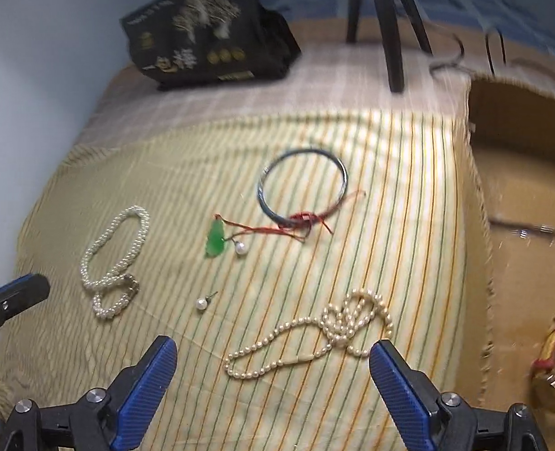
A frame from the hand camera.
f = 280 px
Measure the green pendant at (216, 241) to the loose pearl stud at (202, 303), straight line. (Unit: m) Roughly is fine. About 0.05 meters
distance from camera to the loose pearl stud at (202, 303), in m? Roughly is fine. About 0.19 meters
Work out how far point (198, 117) is from the camera's viewpoint. (Unit: m) Roughly is fine. About 0.31 meters
If I'm looking through this camera, how far away is the green pendant at (216, 241), in m? Roughly is fine. About 0.21 meters
Quick one: depth of point (266, 210), in m? Roughly is fine. About 0.21 meters
Say the depth of point (422, 88). (Unit: m) Roughly is fine. About 0.24 meters
depth of point (507, 279)
(Unit: m) Roughly is fine. About 0.13 meters
How far does point (341, 154) lie from the point of view of this shot, in m? Roughly is fine. About 0.22 meters
